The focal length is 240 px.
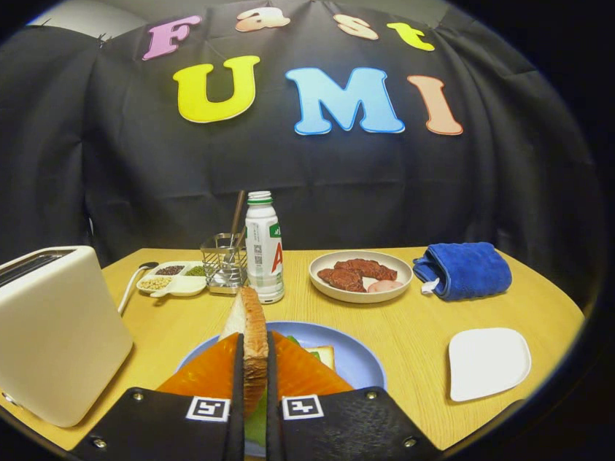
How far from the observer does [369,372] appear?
0.650 feet

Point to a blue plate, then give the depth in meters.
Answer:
[357,355], 0.226 meters

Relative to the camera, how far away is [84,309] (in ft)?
0.458

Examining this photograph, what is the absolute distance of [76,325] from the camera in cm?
12.2

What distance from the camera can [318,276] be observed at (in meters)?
0.474

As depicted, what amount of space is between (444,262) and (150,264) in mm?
684

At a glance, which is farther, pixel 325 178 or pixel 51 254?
pixel 325 178

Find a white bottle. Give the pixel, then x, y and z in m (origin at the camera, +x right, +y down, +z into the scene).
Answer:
(265, 249), at (-0.065, 0.034, 0.367)

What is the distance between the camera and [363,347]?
22.7 centimetres

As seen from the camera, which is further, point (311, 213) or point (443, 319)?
point (311, 213)

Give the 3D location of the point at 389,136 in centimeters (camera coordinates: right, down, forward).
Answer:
(28.1, -34.4, 69.4)

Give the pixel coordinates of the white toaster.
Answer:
[39,330]

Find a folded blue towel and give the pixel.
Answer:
(462, 269)

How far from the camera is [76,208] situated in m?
0.612

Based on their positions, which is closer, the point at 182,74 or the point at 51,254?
the point at 51,254

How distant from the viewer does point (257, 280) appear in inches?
14.95

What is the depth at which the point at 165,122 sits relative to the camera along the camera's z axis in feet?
2.121

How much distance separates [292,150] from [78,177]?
867mm

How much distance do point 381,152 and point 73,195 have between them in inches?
45.44

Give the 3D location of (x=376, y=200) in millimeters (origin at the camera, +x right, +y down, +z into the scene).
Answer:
(222, -109, 732)

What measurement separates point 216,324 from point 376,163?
670 millimetres
